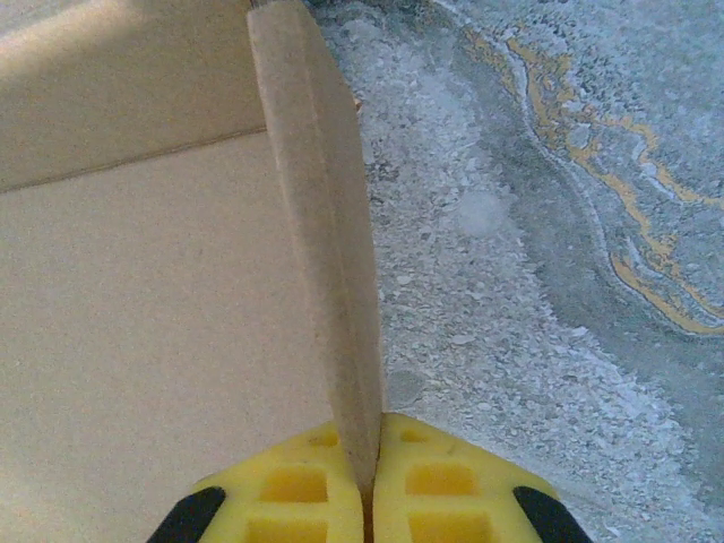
**Question:** Estimate how far from the lens the surface at (x=540, y=451) is.
**Answer:** 12.2cm.

**Question:** How much distance separates the camera from the surface at (x=216, y=125)?
**Answer:** 12.2cm.

**Question:** The surface at (x=203, y=407): how much farther than the surface at (x=385, y=491)?
**Answer:** 7.8cm.

**Question:** Find the distance between the surface at (x=51, y=318) and the camera.
**Answer:** 15.8cm.

**Question:** is the surface at (x=31, y=265) nearer to camera compared to the surface at (x=286, y=471)
(yes/no)
**Answer:** No.

